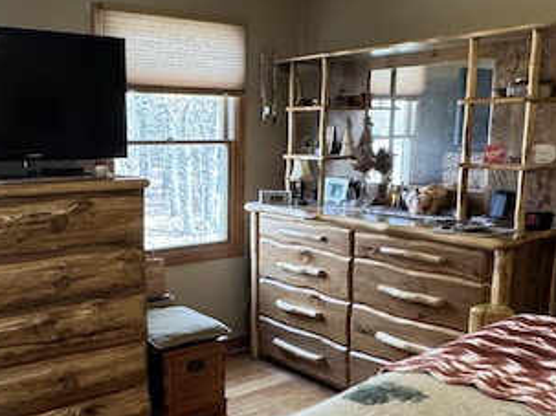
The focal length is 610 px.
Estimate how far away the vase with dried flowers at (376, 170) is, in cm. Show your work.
Edge pixels: (370, 144), (370, 203)
True span ~ 35.2 cm
Span in pixels = 203 - 144 = 59 px
Distance = focal length * true span / span in pixels = 610 * 35.2 / 59 = 363.9 cm
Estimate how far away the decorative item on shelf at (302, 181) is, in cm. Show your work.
Edge pixels: (302, 158), (303, 204)
True span ~ 29.5 cm
Span in pixels = sqrt((303 - 302)**2 + (204 - 158)**2) = 46 px
Distance = focal length * true span / span in pixels = 610 * 29.5 / 46 = 391.2 cm
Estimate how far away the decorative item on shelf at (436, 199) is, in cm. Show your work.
Edge pixels: (417, 199), (453, 199)
True span ~ 19.0 cm
Span in pixels = 453 - 417 = 36 px
Distance = focal length * true span / span in pixels = 610 * 19.0 / 36 = 321.9 cm
